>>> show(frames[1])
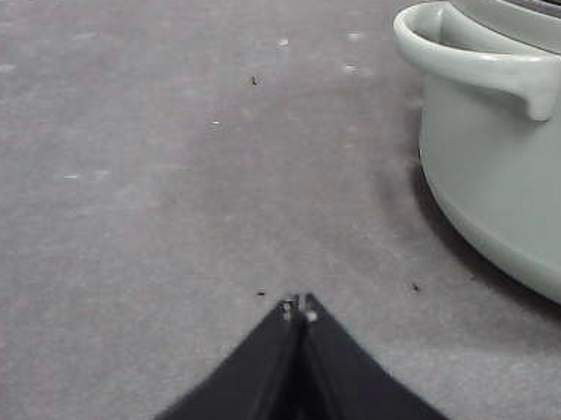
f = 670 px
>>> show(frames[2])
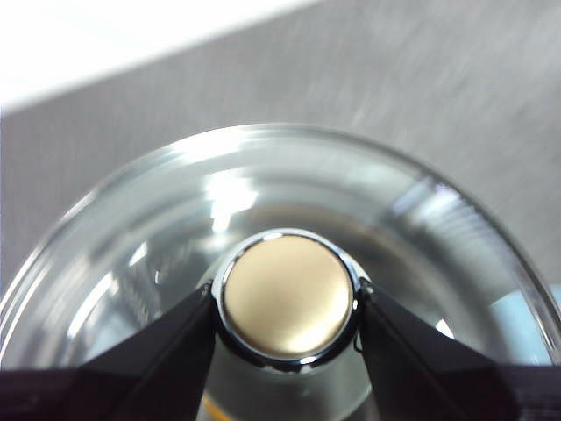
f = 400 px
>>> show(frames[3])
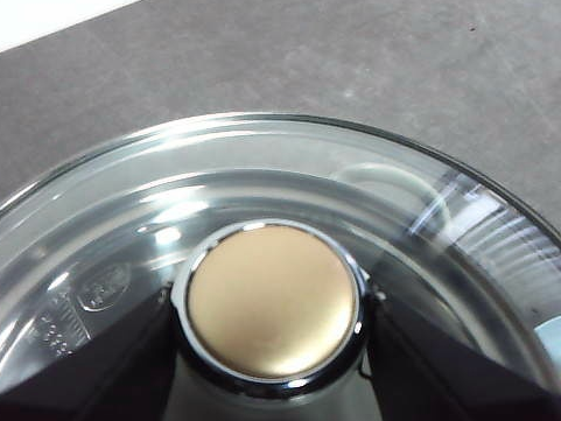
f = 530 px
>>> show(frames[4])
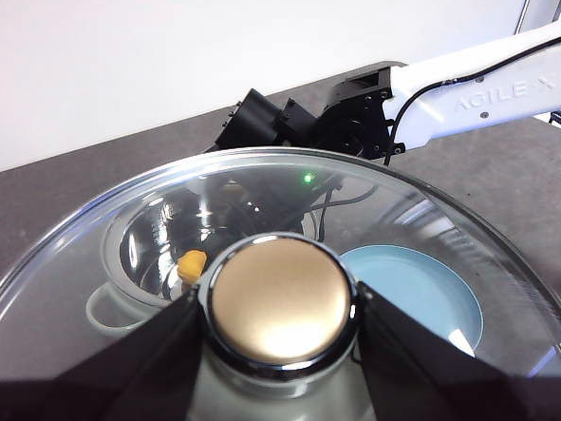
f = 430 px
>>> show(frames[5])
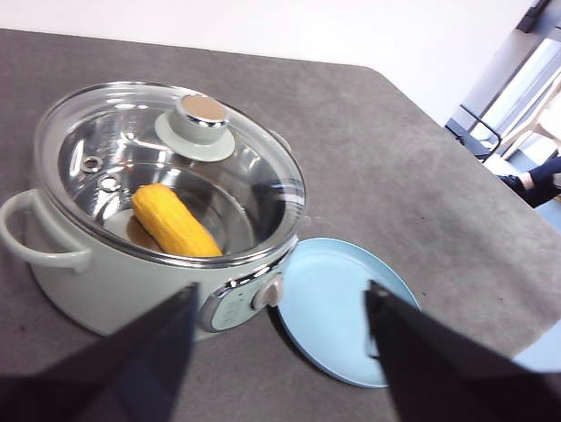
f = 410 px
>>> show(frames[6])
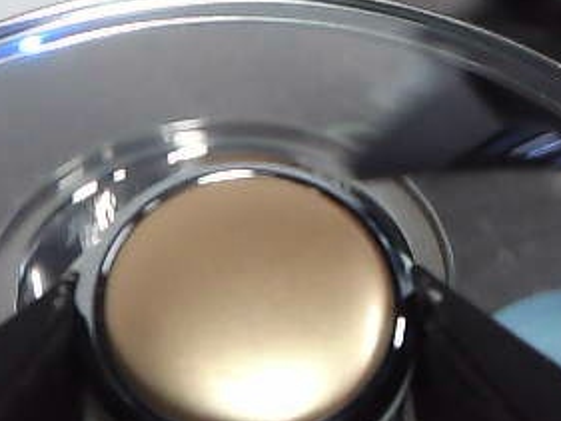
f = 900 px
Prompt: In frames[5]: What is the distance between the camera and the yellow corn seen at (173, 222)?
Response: The camera is 393 mm from the yellow corn seen at (173, 222).

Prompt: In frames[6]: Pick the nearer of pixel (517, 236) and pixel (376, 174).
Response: Pixel (376, 174) is closest.

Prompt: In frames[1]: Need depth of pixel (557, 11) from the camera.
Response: Roughly 222 mm from the viewpoint.

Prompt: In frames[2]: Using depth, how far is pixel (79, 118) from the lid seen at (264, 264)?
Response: Roughly 505 mm.

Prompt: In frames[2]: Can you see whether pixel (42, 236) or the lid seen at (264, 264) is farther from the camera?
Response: Pixel (42, 236) is further away.

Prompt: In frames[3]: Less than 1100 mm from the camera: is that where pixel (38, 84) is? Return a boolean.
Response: true

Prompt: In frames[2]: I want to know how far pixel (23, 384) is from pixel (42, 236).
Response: Approximately 412 mm.

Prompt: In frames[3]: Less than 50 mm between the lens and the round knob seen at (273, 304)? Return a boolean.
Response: false

